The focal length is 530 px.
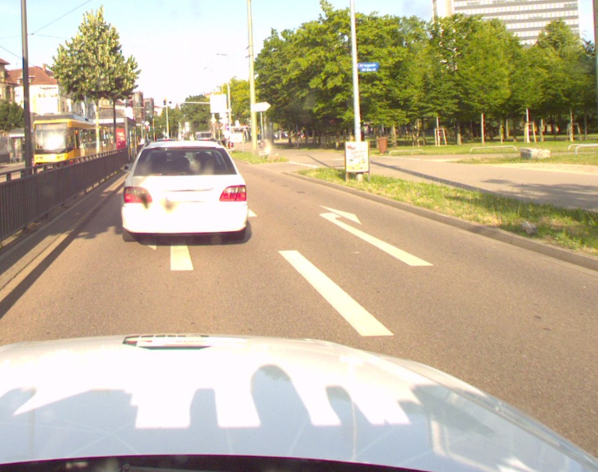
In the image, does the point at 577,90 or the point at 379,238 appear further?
the point at 577,90

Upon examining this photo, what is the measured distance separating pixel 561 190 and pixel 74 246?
33.0 feet

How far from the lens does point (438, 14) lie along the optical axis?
39.0 metres

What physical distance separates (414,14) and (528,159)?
59.2ft

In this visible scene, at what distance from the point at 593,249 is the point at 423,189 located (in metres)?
5.92

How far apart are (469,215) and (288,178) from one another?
9736 mm

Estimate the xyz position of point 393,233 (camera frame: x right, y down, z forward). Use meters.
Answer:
(1.31, -0.08, 8.66)

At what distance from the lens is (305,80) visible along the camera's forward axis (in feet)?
122

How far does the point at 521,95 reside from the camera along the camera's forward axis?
128ft

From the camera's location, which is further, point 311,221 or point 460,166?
point 460,166

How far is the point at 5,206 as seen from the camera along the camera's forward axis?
20.6 feet

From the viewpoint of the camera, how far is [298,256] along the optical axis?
22.8ft

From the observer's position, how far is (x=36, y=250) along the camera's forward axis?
244 inches

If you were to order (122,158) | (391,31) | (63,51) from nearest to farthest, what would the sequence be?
(63,51), (122,158), (391,31)

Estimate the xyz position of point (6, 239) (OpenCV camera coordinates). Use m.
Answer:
(-3.94, 0.13, 6.60)

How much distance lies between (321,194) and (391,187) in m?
1.70

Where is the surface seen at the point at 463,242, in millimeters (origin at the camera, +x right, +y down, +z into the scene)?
(2107, 18, 8158)

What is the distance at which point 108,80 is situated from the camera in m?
17.5

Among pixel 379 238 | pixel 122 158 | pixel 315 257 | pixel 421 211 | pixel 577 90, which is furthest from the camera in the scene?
pixel 577 90

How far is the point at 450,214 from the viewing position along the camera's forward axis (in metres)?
9.94

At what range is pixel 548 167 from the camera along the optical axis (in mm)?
18289

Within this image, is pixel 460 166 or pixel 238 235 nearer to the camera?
pixel 238 235

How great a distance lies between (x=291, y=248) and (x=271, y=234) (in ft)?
3.32
